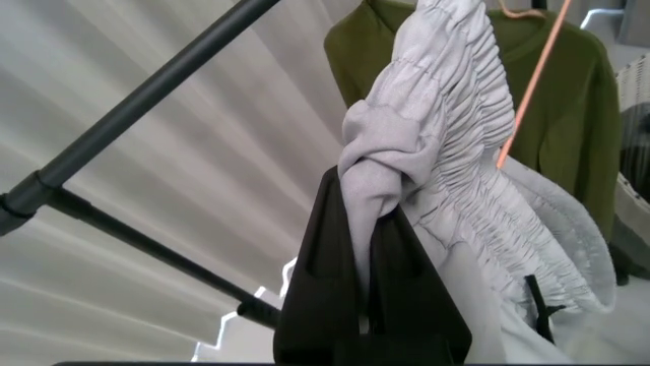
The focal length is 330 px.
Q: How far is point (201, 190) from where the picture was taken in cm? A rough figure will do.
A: 117 centimeters
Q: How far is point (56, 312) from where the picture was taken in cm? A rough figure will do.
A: 115 centimeters
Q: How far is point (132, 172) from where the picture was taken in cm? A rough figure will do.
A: 103 centimeters
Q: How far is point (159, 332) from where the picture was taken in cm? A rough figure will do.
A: 144 centimeters
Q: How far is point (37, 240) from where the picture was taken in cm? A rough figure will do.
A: 102 centimeters
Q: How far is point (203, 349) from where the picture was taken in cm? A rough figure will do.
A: 159 centimeters
